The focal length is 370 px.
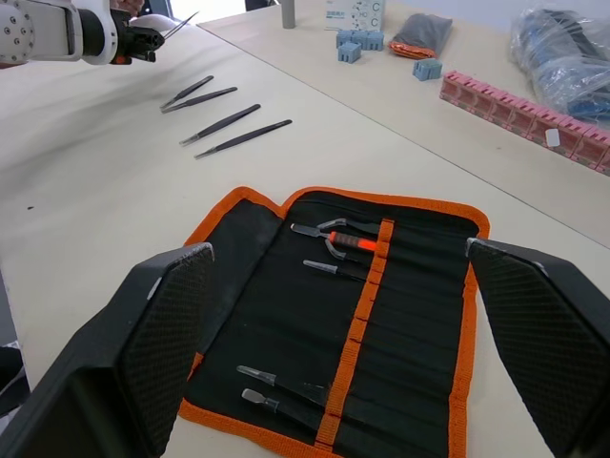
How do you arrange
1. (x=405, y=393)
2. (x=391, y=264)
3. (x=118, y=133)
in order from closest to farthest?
1. (x=405, y=393)
2. (x=391, y=264)
3. (x=118, y=133)

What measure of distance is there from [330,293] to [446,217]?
0.113 m

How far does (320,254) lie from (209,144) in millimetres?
195

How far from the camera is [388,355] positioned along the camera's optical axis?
226 millimetres

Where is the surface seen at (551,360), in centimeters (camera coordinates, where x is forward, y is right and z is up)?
(6.8, 4.5, -2.5)

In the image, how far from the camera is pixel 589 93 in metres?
0.391

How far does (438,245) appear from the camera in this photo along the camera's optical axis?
0.283 metres

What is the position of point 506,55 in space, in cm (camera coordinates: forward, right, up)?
(54.3, 29.5, 25.0)

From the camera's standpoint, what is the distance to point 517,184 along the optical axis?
33.7cm

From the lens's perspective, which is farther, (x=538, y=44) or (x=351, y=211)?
(x=538, y=44)

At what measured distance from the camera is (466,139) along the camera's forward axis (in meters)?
0.396

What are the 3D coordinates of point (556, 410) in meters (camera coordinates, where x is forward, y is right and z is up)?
(0.068, 0.046, -0.034)

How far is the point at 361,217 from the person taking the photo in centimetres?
30.9

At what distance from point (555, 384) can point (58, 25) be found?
0.480 metres

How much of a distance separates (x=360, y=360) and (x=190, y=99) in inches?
15.14

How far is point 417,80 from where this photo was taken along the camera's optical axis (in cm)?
50.0

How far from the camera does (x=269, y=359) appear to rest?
8.96 inches

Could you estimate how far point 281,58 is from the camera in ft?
1.841

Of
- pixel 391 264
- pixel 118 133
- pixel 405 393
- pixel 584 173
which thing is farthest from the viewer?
pixel 118 133

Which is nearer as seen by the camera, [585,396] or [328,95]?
[585,396]

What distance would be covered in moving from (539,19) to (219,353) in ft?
1.908

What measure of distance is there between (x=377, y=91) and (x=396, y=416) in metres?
0.397

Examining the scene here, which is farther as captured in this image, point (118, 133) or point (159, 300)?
point (118, 133)
